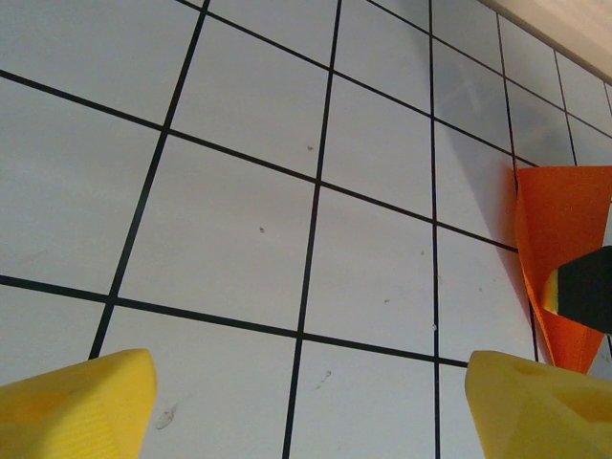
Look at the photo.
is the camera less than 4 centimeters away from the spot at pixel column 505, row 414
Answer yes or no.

no

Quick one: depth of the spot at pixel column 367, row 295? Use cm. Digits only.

24.2

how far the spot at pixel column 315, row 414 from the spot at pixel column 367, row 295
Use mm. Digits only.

77

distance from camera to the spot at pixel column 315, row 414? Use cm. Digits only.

20.4

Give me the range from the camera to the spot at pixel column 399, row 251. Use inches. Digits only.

10.4

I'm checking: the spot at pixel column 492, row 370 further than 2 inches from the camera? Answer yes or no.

yes

